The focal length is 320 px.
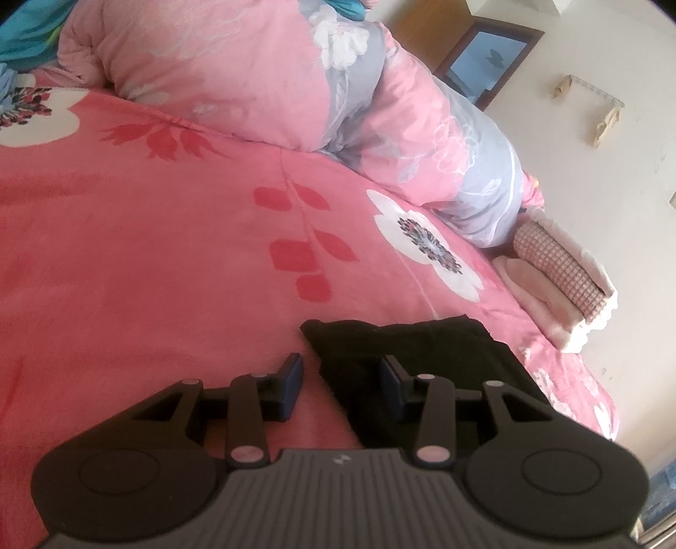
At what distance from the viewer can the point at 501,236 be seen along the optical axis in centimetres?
69.3

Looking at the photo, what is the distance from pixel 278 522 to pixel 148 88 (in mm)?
385

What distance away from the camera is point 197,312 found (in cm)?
14.4

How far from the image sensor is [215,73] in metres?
0.265

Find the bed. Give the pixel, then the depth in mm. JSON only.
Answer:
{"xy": [126, 253], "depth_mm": 139}

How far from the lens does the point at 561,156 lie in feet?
4.637

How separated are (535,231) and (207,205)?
2.278ft

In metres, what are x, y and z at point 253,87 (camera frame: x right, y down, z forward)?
(-0.099, -0.234, 0.300)

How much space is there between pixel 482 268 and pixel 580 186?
1350 mm

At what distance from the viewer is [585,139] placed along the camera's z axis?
1275 millimetres

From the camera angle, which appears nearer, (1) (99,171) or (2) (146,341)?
(2) (146,341)

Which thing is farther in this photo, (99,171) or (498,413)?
(99,171)

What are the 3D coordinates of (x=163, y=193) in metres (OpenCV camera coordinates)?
(-0.128, -0.071, 0.198)

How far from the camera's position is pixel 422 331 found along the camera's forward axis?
22.6 centimetres

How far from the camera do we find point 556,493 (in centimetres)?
4.2

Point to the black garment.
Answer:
(405, 363)

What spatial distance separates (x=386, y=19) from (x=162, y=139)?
2643 mm

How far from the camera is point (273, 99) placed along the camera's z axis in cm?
32.6

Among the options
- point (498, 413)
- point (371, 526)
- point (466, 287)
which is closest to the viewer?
point (371, 526)
